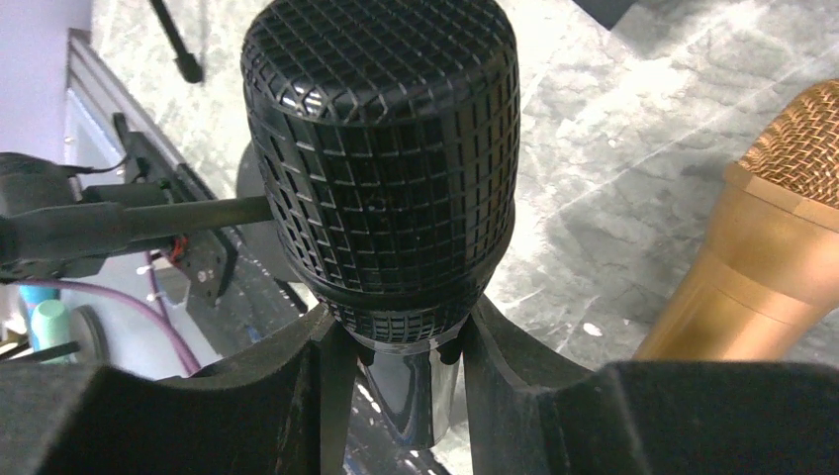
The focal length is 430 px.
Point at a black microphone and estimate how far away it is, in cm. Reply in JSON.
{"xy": [383, 78], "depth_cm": 5.7}
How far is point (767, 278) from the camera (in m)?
0.120
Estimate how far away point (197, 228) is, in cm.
24.8
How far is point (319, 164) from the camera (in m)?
0.062
